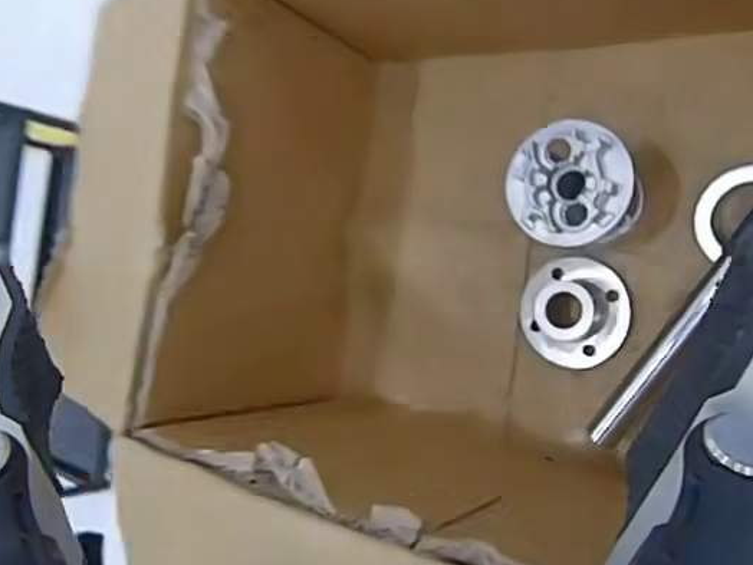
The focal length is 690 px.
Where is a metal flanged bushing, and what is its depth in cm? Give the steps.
Pixel: (572, 308)
Edge pixels: (520, 313), (631, 313)
Apparent span = 631 - 520 = 111 px
Actual span: about 5.7 cm
Depth = focal length * actual span / apparent span = 690 * 5.7 / 111 = 35.4 cm
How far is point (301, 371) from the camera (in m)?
0.399
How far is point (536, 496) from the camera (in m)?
0.286
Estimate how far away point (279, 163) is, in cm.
37.3
